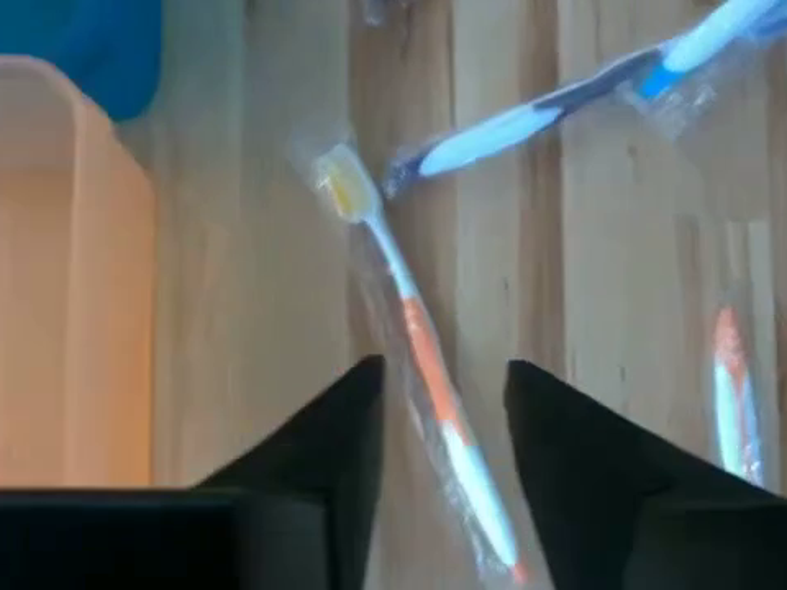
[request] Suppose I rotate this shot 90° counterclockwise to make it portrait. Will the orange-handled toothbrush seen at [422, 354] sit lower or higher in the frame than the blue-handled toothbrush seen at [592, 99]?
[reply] lower
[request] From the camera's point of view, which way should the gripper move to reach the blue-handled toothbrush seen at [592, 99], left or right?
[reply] right
